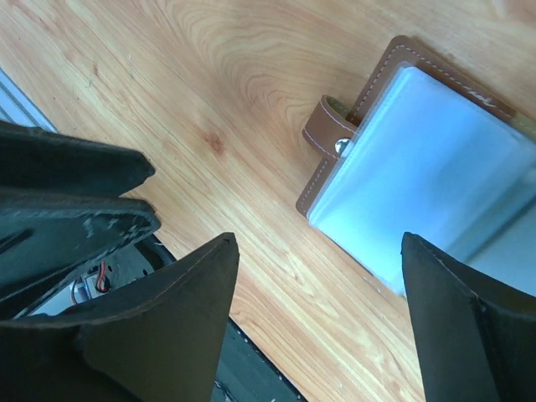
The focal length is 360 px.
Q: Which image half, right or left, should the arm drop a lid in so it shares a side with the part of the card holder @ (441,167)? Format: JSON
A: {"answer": "right"}
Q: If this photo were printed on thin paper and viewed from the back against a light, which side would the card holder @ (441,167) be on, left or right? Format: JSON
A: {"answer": "left"}
